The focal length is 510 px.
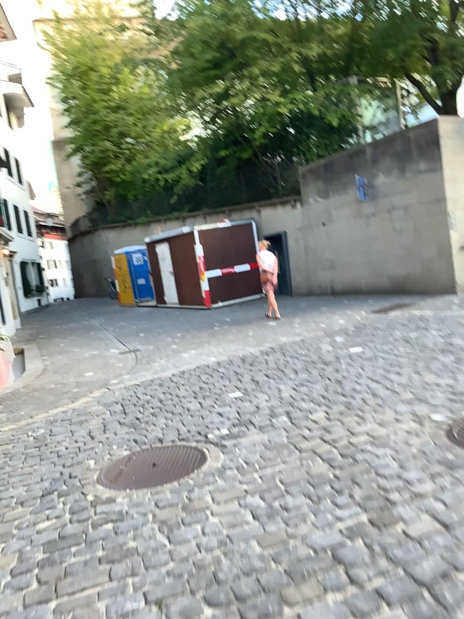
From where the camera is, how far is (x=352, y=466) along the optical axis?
9.50 feet

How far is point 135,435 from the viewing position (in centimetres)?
409

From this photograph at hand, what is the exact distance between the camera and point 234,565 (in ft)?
6.95

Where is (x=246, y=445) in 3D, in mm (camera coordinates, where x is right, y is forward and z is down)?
(107, 3510, 976)

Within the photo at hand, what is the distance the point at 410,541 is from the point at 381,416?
1619mm

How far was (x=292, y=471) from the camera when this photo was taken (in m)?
2.95

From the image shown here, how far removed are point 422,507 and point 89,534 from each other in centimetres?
163

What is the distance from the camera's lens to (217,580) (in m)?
2.04

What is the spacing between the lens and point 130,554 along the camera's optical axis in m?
2.34

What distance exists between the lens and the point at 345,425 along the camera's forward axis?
3.60 meters

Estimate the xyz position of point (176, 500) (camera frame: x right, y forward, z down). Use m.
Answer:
(-0.30, 2.80, 1.08)

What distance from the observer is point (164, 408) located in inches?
187

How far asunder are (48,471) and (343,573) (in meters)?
2.36

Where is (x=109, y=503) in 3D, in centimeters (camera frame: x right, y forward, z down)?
(-69, 290, 113)

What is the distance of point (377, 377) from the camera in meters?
4.72
